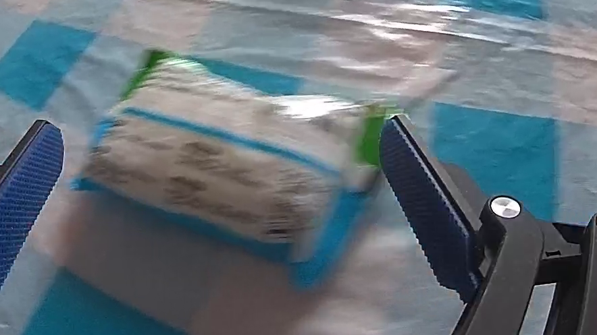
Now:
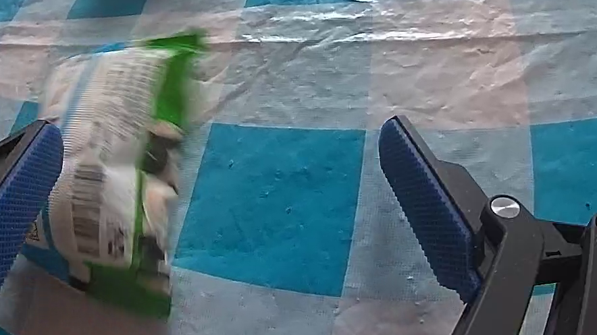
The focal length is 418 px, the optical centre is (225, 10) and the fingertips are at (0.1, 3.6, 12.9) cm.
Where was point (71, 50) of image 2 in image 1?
[247, 11]
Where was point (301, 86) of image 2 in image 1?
[505, 79]
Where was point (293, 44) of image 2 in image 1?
[494, 44]
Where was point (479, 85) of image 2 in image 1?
out of view
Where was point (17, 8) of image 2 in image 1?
out of view
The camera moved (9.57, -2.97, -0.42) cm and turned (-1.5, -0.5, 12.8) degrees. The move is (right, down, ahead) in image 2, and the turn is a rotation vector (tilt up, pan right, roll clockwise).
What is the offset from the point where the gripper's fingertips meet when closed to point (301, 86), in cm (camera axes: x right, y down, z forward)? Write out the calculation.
In image 1: (505, 79)
Lens distortion: too large to triangulate
Depth ~ 15.0 cm
Right of the camera = (x - centre x) * depth / focal length = (301 - 225) * 15.0 / 418 = 2.7 cm
Down from the camera = (y - centre y) * depth / focal length = (86 - 10) * 15.0 / 418 = 2.7 cm
From the fingertips = (right, down, depth) - fingertips = (2.7, 2.7, 15.0) - (0.1, 3.6, 12.9) = (2.6, -0.9, 2.1) cm
Would closing now pinch that exact spot? no
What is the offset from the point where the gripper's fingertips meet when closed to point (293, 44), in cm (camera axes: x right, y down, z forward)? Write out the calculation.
In image 1: (494, 44)
Lens distortion: too large to triangulate
Depth ~ 16.3 cm
Right of the camera = (x - centre x) * depth / focal length = (293 - 225) * 16.3 / 418 = 2.7 cm
Down from the camera = (y - centre y) * depth / focal length = (44 - 10) * 16.3 / 418 = 1.3 cm
From the fingertips = (right, down, depth) - fingertips = (2.7, 1.3, 16.3) - (0.1, 3.6, 12.9) = (2.6, -2.3, 3.4) cm
Would closing now pinch that exact spot? no
